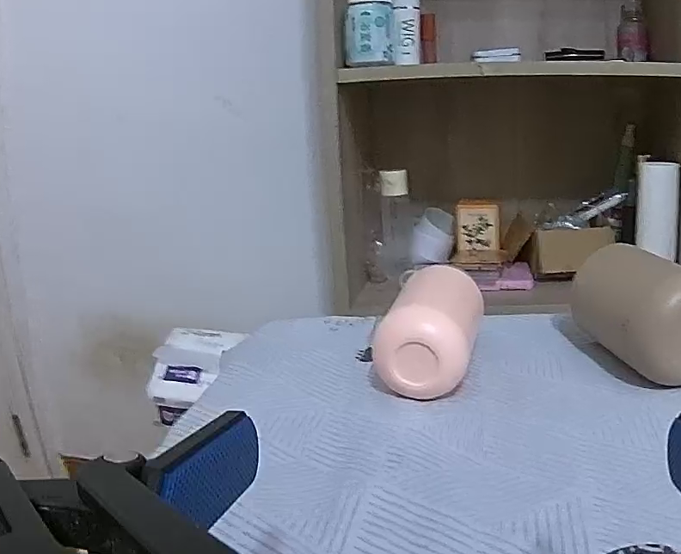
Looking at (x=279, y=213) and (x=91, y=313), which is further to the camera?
(x=91, y=313)

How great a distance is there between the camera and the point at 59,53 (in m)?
1.193

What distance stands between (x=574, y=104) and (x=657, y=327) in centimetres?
73.0

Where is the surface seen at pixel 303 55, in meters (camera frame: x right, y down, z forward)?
(-0.074, -0.394, 1.109)

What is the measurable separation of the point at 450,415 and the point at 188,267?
97.2cm

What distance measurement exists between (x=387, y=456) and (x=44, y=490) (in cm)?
25.9

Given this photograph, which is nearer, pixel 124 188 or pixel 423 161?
pixel 423 161

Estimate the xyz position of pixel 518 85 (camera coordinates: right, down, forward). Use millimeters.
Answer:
(286, -316, 997)

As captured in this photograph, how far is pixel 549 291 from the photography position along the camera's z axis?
2.823 ft

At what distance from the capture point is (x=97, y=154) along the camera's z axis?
48.73 inches

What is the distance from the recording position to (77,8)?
45.78 inches

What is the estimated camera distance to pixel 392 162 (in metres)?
1.060

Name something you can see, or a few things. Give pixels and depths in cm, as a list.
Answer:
- taupe cup [651,314]: 35.8 cm
- light patterned cloth [449,469]: 31.5 cm
- pink cup [427,331]: 37.7 cm

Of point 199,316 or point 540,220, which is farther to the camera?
point 199,316

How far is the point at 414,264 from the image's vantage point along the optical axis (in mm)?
995

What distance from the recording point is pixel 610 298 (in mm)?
401

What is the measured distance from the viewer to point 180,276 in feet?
4.187

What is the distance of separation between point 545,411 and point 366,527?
146 millimetres
